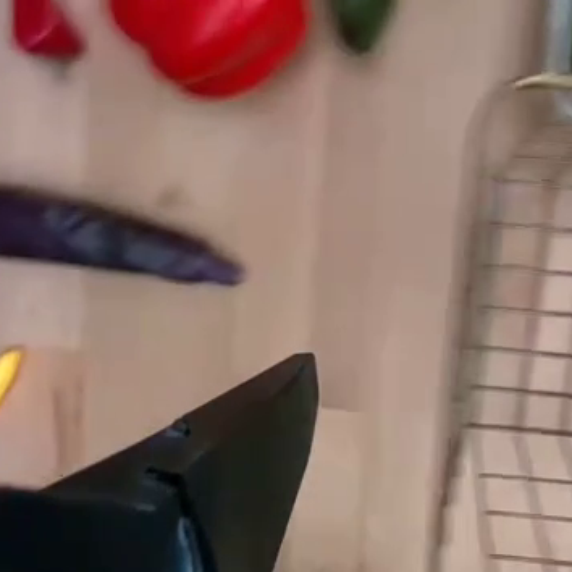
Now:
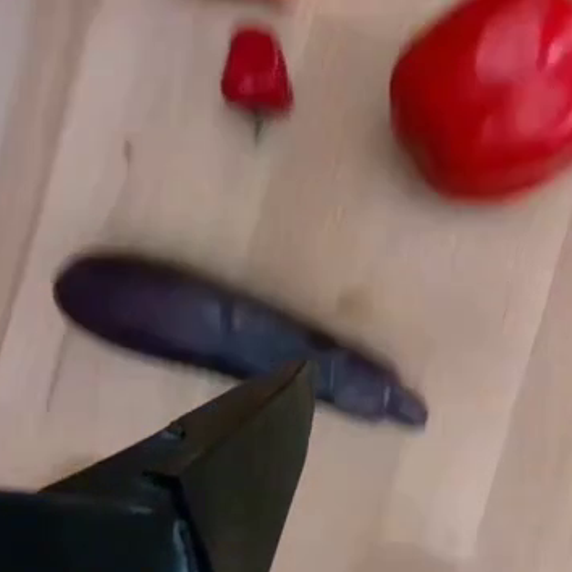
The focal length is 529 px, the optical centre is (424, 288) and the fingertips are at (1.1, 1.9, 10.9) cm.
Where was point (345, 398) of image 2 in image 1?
[168, 269]
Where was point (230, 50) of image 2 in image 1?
[14, 12]
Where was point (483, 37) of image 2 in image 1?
out of view
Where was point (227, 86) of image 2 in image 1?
[21, 41]
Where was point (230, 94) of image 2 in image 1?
[26, 47]
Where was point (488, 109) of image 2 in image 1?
[190, 15]
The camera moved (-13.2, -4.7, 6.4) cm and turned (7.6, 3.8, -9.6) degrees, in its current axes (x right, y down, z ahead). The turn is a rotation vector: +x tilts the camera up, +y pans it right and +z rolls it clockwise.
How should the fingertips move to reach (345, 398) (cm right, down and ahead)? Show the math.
Match in image 1: (168, 269)
Lens distortion: small
Corrected for the turn = (168, 269) rotated by (-7.6, -3.8, 9.6) degrees = (125, 293)
Parallax in x = 125 - 345 = -220 px
Pixels from centre = 125 - 424 = -299 px
Depth = (focal length · move right - pixels from centre · move ahead) / parallax = (529 · (-13.2) - (-299) · 6.4) / (-220) = (-6982.8 - (-1913.6)) / (-220) = -5069.2 / (-220) = 23.0 cm
Right of the camera = (x - centre x) · depth / focal length = (345 - 424) · 23.0 / 529 = -3.4 cm
Down from the camera = (y - centre y) · depth / focal length = (398 - 288) · 23.0 / 529 = 4.8 cm
From the fingertips = (right, down, depth) - fingertips = (-3.4, 4.8, 23.0) - (1.1, 1.9, 10.9) = (-4.5, 2.9, 12.1) cm
Between the fingers? no
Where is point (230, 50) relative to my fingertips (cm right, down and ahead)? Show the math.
Match in image 1: (14, 12)
Lens distortion: small
Corrected for the turn = (14, 12) rotated by (-7.6, -3.8, 9.6) degrees = (32, 20)
Parallax in x = 32 - 230 = -198 px
Pixels from centre = 32 - 424 = -392 px
Depth = (focal length · move right - pixels from centre · move ahead) / parallax = (529 · (-13.2) - (-392) · 6.4) / (-198) = (-6982.8 - (-2508.8)) / (-198) = -4474 / (-198) = 22.6 cm
Right of the camera = (x - centre x) · depth / focal length = (230 - 424) · 22.6 / 529 = -8.3 cm
Down from the camera = (y - centre y) · depth / focal length = (50 - 288) · 22.6 / 529 = -10.2 cm
From the fingertips = (right, down, depth) - fingertips = (-8.3, -10.2, 22.6) - (1.1, 1.9, 10.9) = (-9.4, -12.1, 11.7) cm
Between the fingers? no
